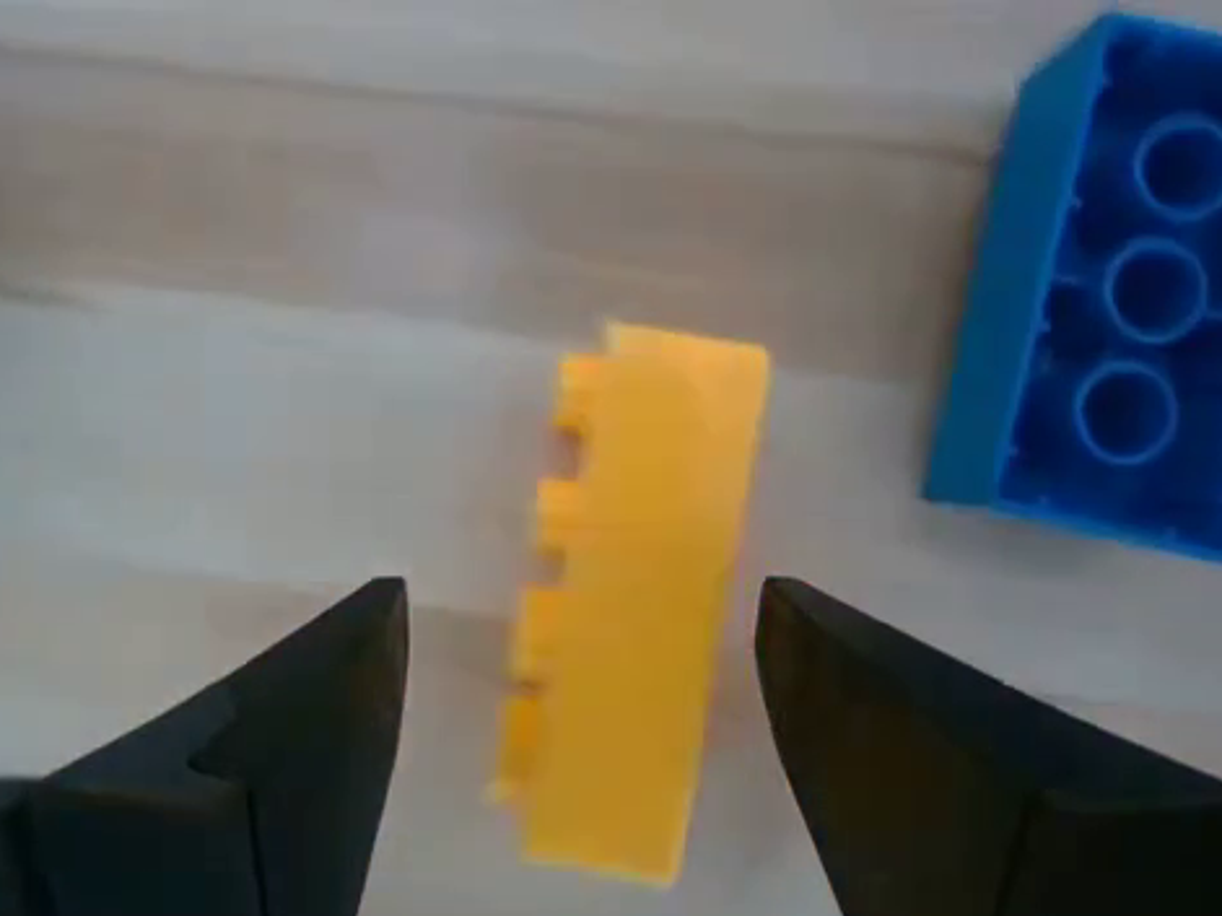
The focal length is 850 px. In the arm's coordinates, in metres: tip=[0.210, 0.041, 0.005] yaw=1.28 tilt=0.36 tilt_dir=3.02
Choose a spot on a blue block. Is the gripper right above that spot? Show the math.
Blue block: pixel (1127, 333)
Where the gripper would land: (587, 615)
Gap right in the picture ≈ 0.070 m
Gap up in the picture ≈ 0.037 m
Picture right, in the arm's axes = (cos(yaw), sin(yaw)) = (cos(1.28), sin(1.28)) = (0.287, 0.958)
Picture up, in the arm's axes = (-sin(yaw), cos(yaw)) = (-0.958, 0.287)
Move = gap right · picture right + gap up · picture up = 0.070 · (0.287, 0.958) + 0.037 · (-0.958, 0.287) = (-0.015, 0.078) m
New position = tip + move = (0.210, 0.041) + (-0.015, 0.078) = (0.195, 0.119) m
Distance to move = √((-0.015)² + 0.078²) = 0.079 m
Lined up (within 0.02 m)? 0.079 ≥ 0.02, so no
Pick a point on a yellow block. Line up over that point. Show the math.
Yellow block: pixel (639, 592)
Where the gripper would land: (587, 615)
Gap right in the picture ≈ 0.006 m
Gap up in the picture ≈ 0.004 m
Picture right, in the arm's axes = (cos(yaw), sin(yaw)) = (cos(1.28), sin(1.28)) = (0.287, 0.958)
Picture up, in the arm's axes = (-sin(yaw), cos(yaw)) = (-0.958, 0.287)
Move = gap right · picture right + gap up · picture up = 0.006 · (0.287, 0.958) + 0.004 · (-0.958, 0.287) = (-0.002, 0.007) m
New position = tip + move = (0.210, 0.041) + (-0.002, 0.007) = (0.208, 0.048) m
Distance to move = √((-0.002)² + 0.007²) = 0.007 m
Lined up before moving (within 0.02 m)? 0.007 < 0.02, so yes
